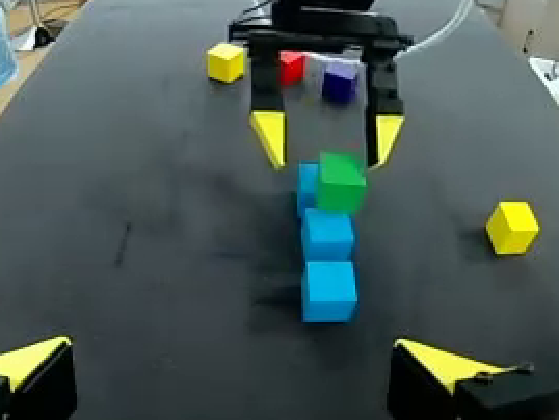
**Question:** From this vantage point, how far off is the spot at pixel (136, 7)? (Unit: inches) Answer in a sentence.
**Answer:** The estimated depth of the spot at pixel (136, 7) from the camera is 23.5 in.

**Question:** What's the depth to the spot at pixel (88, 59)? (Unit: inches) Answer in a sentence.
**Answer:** The distance from the camera to the spot at pixel (88, 59) is 19.2 in.

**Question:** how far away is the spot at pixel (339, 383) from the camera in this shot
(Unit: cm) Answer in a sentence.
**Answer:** From where the picture was taken, the spot at pixel (339, 383) is about 26.0 cm away.

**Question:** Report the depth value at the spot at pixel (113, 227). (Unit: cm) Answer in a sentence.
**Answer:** Relative to the camera, the spot at pixel (113, 227) sits at a depth of 32.6 cm.

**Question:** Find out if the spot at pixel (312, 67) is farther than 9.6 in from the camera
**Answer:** yes

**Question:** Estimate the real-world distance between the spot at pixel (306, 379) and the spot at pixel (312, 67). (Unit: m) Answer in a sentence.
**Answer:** Between the spot at pixel (306, 379) and the spot at pixel (312, 67), the distance is 0.359 m.

